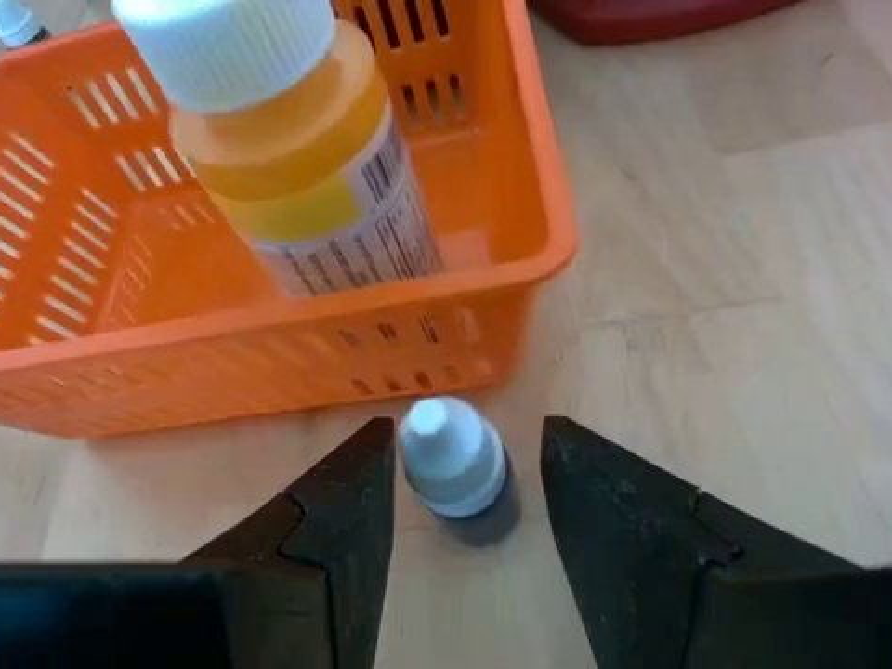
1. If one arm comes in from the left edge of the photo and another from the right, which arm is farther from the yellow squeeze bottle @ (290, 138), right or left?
Right
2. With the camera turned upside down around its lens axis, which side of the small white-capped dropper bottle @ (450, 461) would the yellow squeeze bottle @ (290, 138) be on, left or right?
Right
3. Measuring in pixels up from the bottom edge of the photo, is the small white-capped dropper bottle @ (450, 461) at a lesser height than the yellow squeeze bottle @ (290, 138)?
Yes
